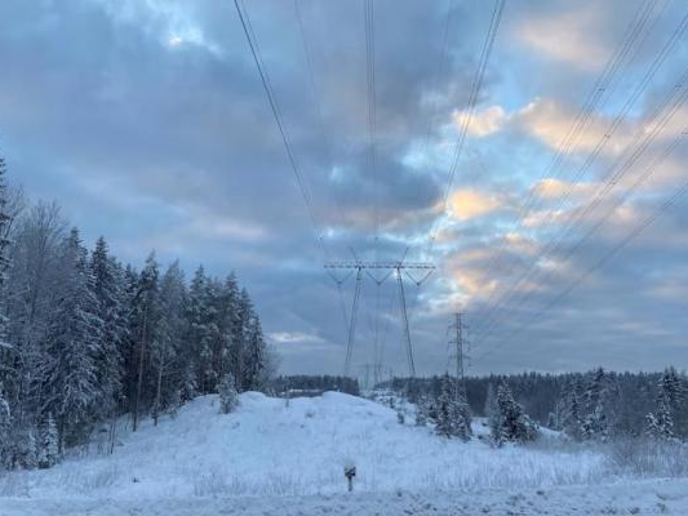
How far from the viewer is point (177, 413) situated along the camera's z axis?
207ft

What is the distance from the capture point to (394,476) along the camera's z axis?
38331 mm

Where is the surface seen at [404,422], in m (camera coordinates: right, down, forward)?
(5.34, 14.49, 60.29)

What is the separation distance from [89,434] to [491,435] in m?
33.7

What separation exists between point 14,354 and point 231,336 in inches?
1319

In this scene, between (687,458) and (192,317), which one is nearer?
(687,458)

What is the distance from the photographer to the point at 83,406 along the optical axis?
166ft

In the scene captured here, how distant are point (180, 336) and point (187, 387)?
17.1 feet

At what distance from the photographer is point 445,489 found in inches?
630

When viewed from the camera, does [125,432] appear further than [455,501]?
Yes

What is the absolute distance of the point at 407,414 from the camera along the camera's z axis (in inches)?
2676

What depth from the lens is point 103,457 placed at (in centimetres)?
4898

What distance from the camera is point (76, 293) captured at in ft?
161

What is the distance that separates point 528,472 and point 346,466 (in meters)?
10.2

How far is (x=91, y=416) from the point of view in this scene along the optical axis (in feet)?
179

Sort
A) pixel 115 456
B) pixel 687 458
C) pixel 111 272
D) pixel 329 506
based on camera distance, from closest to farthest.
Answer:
pixel 329 506
pixel 687 458
pixel 115 456
pixel 111 272

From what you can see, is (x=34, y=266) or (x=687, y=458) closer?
(x=687, y=458)

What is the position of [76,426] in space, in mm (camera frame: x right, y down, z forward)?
(-20907, 13184, 53425)

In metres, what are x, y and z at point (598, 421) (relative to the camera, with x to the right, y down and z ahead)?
(28.44, 18.27, 76.75)

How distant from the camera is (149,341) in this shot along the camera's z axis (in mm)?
62883

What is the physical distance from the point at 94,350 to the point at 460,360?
28.9 m

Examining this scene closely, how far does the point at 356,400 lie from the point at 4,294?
38.5m

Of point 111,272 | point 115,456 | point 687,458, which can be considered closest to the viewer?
point 687,458
